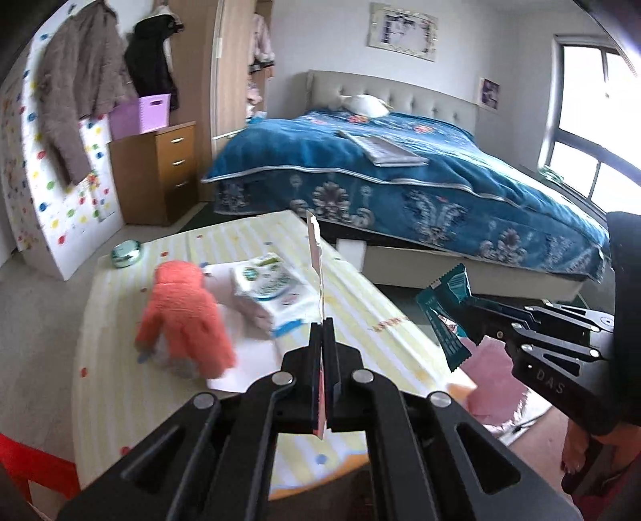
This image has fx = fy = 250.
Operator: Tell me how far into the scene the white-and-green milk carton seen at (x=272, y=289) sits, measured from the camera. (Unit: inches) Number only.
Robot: 11.3
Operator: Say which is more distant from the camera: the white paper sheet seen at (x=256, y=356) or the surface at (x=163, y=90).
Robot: surface at (x=163, y=90)
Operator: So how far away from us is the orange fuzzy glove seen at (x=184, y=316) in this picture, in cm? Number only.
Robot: 21.9
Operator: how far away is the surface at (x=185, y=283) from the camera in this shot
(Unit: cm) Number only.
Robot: 27.5
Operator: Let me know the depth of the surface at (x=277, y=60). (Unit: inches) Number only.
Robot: 71.2
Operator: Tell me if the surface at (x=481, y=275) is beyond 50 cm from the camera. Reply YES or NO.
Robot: YES
